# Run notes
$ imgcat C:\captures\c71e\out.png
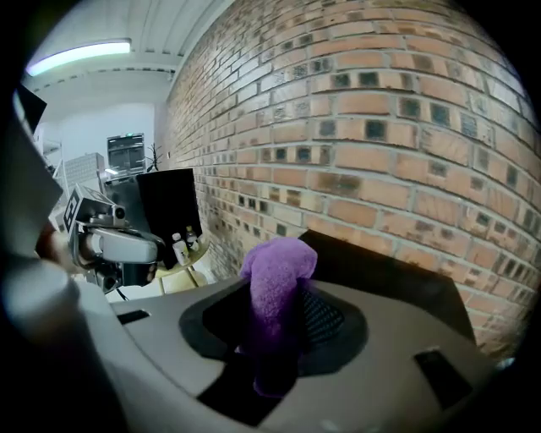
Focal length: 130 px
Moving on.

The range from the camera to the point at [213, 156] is 24.6 inches.
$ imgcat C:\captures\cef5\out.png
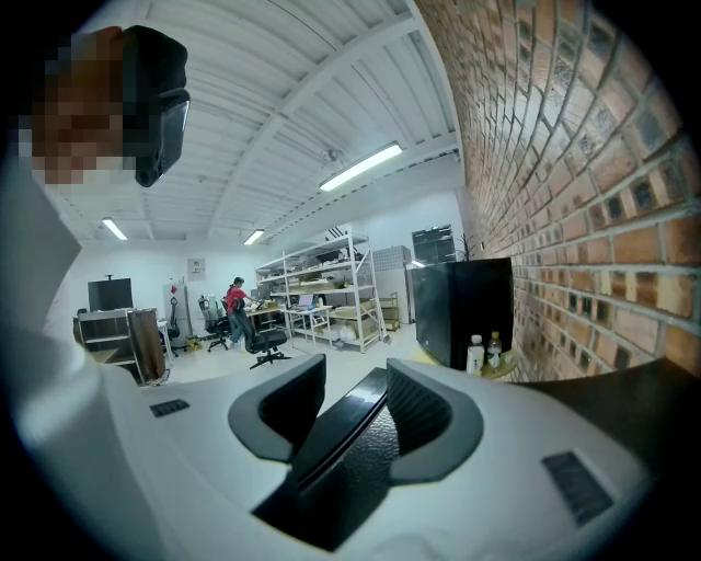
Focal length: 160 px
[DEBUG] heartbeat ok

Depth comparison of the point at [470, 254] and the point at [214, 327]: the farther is the point at [214, 327].
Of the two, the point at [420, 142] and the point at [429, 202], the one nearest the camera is the point at [420, 142].
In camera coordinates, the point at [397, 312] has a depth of 140.6 inches.
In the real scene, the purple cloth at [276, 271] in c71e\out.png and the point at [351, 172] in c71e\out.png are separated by 10.7 inches, point to point.
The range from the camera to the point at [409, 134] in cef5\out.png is 66.7 inches.
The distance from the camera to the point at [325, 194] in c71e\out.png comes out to 12.0 inches.
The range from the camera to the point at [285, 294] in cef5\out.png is 145.4 inches.
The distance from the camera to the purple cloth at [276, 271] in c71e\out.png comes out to 3.4 inches.
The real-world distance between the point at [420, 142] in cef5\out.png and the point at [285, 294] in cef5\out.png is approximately 152.6 inches.
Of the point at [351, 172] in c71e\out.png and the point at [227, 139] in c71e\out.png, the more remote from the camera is the point at [227, 139] in c71e\out.png.
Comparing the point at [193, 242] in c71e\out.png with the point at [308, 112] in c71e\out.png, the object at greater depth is the point at [193, 242] in c71e\out.png.
